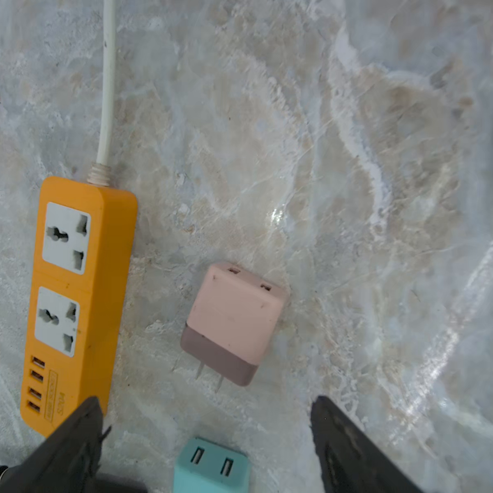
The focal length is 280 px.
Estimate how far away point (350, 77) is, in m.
0.129
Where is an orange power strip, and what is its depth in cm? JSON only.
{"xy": [80, 298], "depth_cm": 16.1}
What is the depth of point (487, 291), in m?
0.117
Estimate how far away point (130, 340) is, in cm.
18.8
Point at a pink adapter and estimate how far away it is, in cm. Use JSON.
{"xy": [231, 325], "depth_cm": 13.2}
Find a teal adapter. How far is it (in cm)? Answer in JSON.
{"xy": [210, 468], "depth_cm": 15.2}
